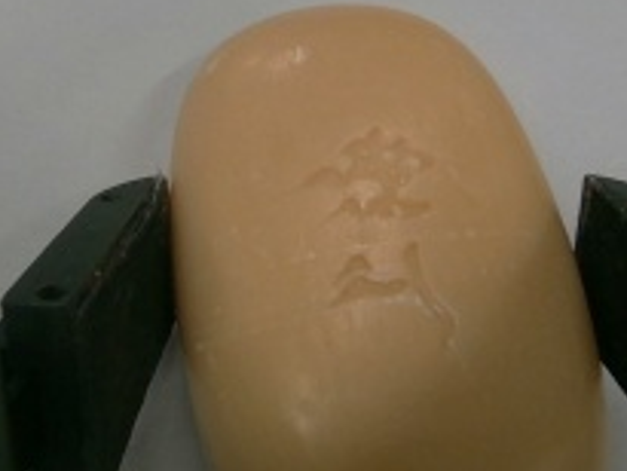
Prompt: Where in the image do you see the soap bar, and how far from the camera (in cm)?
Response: (383, 276), 7.8 cm

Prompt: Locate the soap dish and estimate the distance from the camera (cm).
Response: Not in this picture

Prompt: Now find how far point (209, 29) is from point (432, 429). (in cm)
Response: 9.0 cm

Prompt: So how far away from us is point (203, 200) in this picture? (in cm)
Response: 8.7 cm

